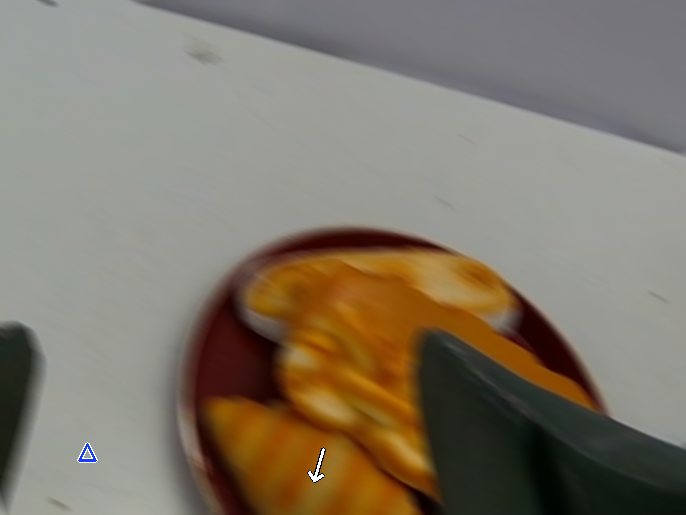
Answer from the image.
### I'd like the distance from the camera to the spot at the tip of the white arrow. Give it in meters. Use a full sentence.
The spot at the tip of the white arrow is at a depth of 0.384 metres.

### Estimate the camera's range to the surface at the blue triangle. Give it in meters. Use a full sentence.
The depth at the surface at the blue triangle is 0.396 metres.

